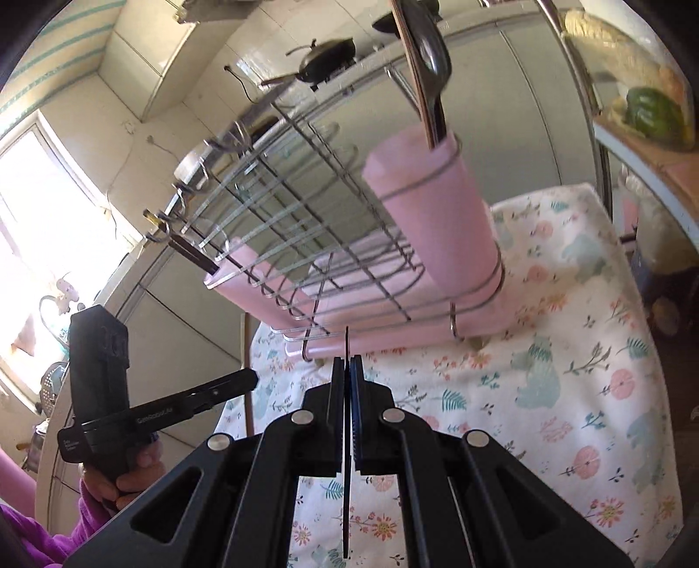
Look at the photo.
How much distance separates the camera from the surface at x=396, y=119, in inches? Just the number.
30.7
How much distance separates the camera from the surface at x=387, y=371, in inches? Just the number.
10.1
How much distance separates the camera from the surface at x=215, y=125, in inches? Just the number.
57.5
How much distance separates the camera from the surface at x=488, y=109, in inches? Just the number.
25.2
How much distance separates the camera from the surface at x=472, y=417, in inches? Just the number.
7.0
